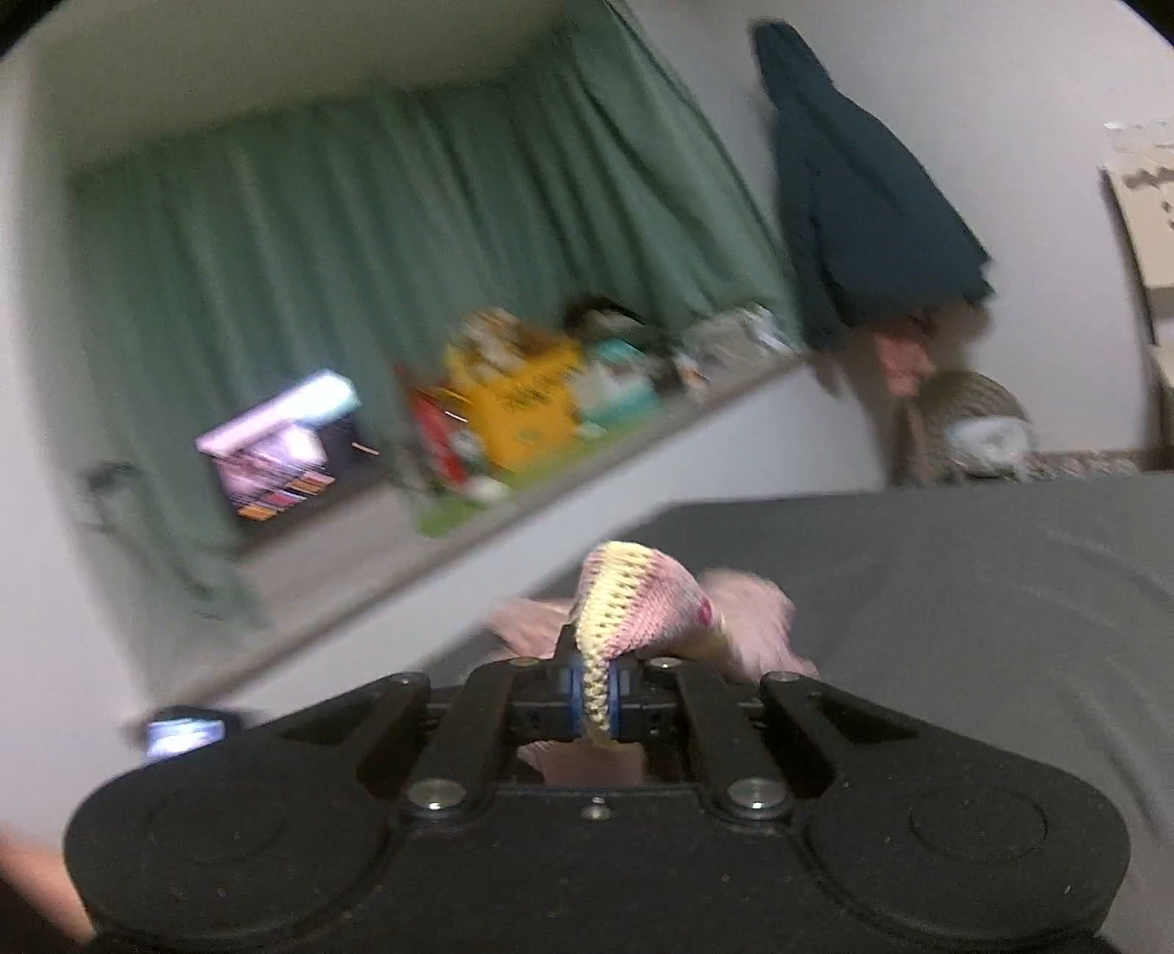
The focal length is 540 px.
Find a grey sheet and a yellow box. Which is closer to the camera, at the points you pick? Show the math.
Grey sheet: pixel (1012, 617), depth ~ 35.0 cm
Yellow box: pixel (523, 412), depth ~ 132.9 cm
Comparison: 35.0 < 132.9
Answer: grey sheet
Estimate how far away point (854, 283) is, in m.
1.22
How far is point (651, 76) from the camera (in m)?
1.21
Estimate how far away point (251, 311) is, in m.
1.20
